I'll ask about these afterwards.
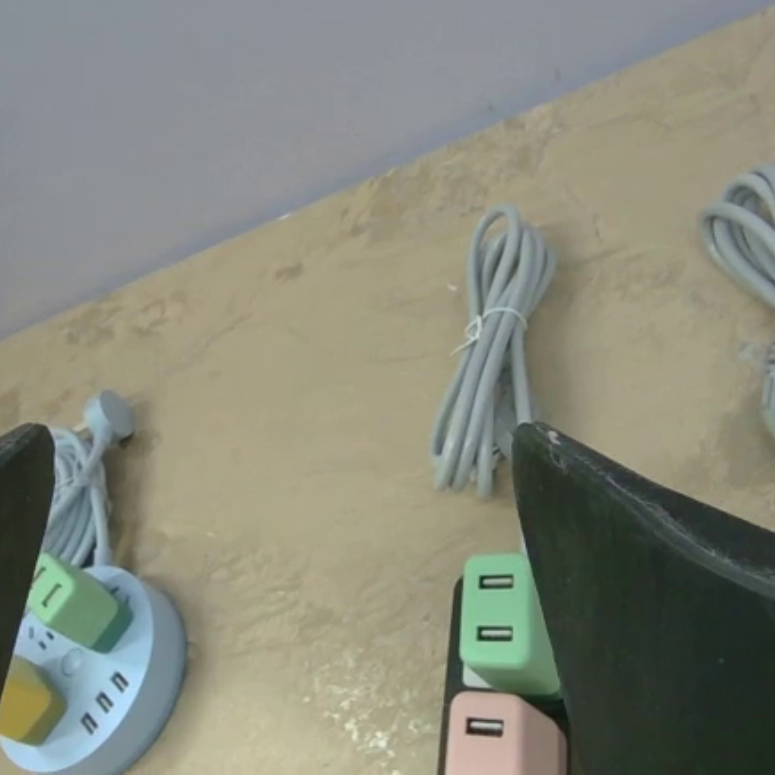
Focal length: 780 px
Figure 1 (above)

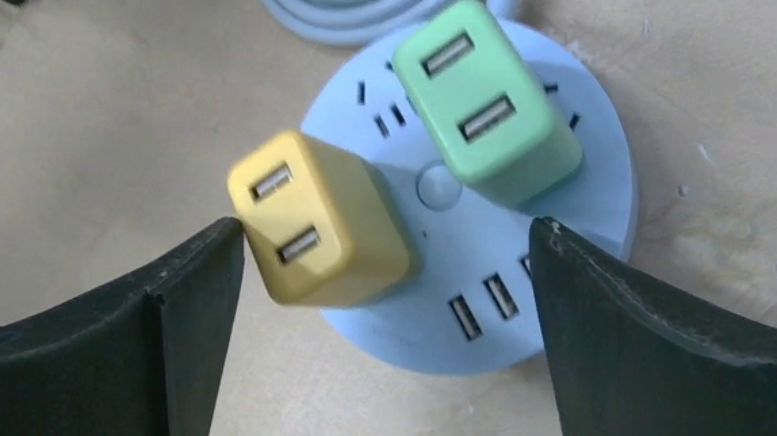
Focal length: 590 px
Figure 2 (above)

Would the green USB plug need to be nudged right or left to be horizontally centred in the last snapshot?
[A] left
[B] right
A
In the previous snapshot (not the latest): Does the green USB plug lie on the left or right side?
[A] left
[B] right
A
